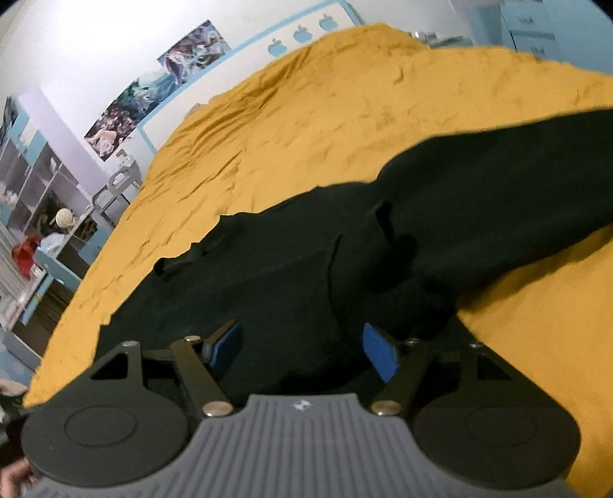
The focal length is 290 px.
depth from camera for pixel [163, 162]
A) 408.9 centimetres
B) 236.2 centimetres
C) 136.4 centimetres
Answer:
C
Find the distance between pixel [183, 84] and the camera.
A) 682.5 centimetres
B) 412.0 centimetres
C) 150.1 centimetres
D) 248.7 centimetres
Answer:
C
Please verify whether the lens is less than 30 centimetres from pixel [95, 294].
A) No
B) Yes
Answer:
A
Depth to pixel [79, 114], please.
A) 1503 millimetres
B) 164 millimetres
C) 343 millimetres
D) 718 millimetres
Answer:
A
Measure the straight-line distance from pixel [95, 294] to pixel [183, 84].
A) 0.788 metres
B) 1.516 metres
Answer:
B
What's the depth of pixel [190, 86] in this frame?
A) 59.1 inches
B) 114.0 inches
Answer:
A
